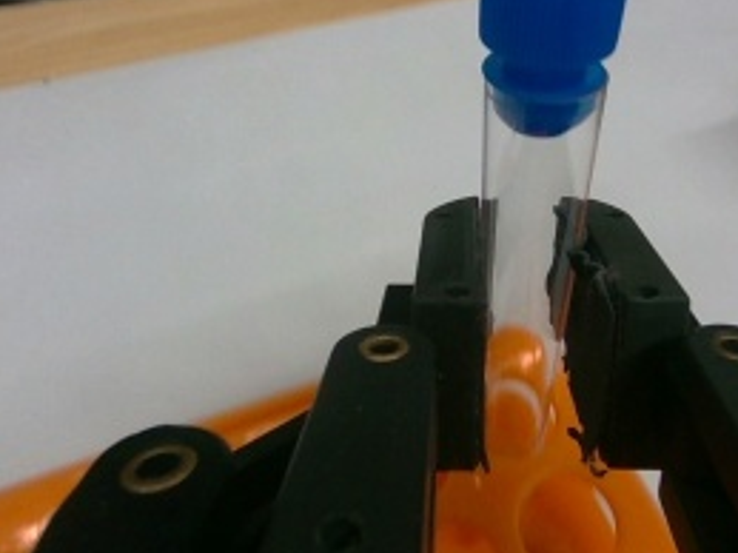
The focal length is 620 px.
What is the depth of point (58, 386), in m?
0.168
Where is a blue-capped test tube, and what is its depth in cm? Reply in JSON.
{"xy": [534, 195], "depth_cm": 7.0}
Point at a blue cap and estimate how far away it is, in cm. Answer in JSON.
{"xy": [577, 27], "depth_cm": 5.7}
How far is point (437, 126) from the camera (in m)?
0.247
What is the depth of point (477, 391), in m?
0.080
